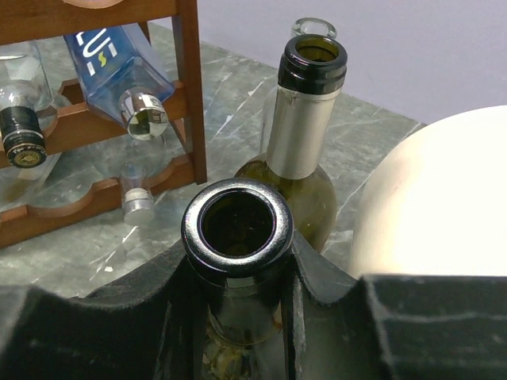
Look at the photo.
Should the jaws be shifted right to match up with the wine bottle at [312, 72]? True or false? true
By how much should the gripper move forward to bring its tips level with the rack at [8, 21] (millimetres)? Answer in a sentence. The forward offset of the rack at [8, 21] from the gripper's fingertips along the tool axis is 152 millimetres.
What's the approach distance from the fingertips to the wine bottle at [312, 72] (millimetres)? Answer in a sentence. The forward offset of the wine bottle at [312, 72] from the gripper's fingertips along the tool axis is 44 millimetres.
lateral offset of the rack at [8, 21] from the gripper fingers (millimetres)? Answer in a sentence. The off-center distance of the rack at [8, 21] from the gripper centerline is 166 millimetres left.
